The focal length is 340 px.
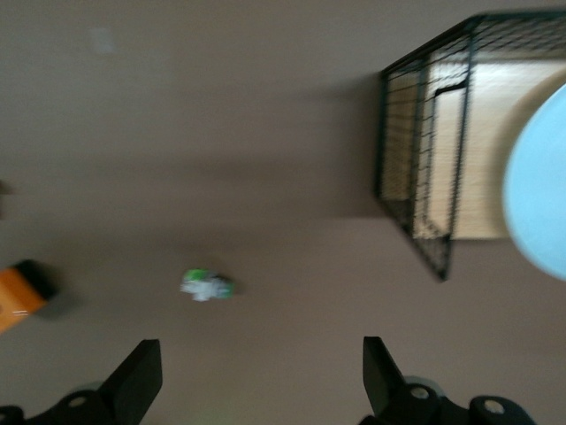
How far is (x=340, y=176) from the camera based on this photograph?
45.7 cm

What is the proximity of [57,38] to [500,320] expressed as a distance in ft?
2.361

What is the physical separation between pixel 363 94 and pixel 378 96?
2.0 cm

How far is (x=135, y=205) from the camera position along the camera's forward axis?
490 mm

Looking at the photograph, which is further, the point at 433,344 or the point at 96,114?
the point at 433,344

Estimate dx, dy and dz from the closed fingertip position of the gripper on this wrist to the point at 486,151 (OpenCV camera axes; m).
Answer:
(0.176, -0.116, 0.117)

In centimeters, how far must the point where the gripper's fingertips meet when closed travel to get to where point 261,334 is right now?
39.8

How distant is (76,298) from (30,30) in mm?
385

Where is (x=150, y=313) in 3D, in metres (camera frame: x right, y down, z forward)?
(-0.216, 0.156, 0.545)

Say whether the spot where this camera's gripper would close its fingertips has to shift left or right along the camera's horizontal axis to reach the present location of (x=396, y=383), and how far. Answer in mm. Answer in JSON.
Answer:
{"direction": "right", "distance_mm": 47}

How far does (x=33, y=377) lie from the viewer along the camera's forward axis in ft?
1.978

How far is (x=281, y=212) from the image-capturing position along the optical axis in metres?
0.477

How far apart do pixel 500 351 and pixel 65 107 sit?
2.366ft

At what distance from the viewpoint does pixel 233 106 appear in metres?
0.439

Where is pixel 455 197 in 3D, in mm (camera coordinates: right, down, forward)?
(120, -14, 241)

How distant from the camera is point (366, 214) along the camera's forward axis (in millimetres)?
470

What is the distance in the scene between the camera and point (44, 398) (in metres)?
0.616

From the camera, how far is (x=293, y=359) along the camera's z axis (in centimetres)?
55.1

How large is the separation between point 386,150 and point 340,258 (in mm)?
162

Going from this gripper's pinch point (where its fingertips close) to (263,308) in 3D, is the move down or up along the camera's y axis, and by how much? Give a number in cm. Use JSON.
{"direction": "down", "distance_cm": 7.9}

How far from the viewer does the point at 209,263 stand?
51.0 cm

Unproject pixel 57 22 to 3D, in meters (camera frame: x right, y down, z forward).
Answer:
(-0.285, -0.241, 0.423)

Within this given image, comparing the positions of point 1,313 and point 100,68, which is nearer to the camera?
point 100,68

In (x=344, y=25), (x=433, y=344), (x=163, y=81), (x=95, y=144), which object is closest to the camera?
(x=344, y=25)

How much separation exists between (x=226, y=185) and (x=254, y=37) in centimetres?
18.9

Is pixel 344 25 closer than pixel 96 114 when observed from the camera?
Yes

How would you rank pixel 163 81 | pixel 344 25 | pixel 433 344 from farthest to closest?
pixel 433 344 → pixel 163 81 → pixel 344 25
